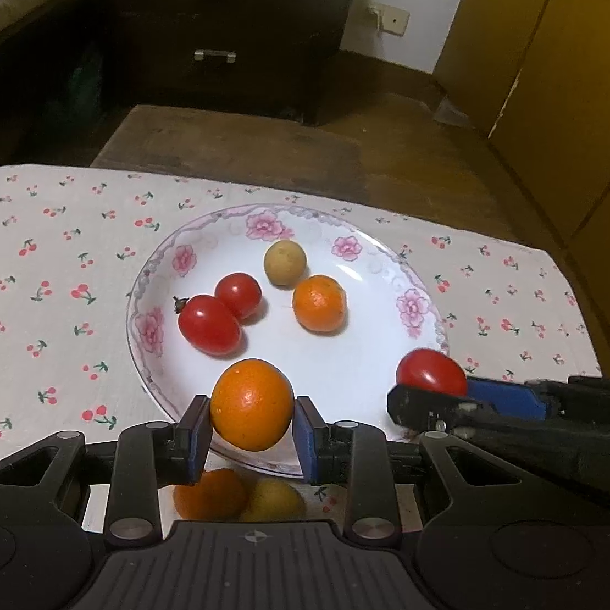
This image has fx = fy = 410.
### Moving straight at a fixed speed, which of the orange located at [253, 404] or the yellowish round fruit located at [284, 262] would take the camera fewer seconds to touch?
the orange

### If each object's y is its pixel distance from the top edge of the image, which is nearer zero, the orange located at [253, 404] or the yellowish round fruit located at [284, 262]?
the yellowish round fruit

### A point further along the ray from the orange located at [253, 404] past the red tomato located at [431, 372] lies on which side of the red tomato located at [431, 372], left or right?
right

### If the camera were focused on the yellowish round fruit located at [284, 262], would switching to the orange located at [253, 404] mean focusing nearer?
yes

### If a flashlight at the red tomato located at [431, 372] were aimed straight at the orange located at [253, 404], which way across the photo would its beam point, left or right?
left

